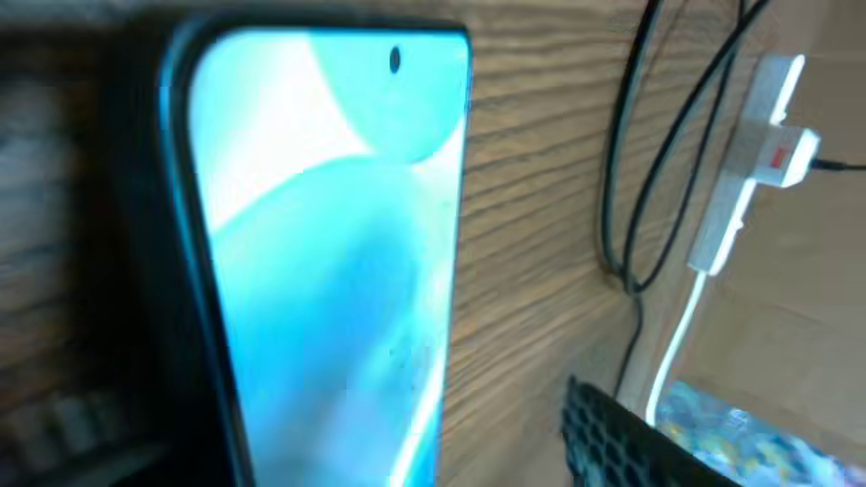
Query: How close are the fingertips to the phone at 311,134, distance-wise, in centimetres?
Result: 6.2 cm.
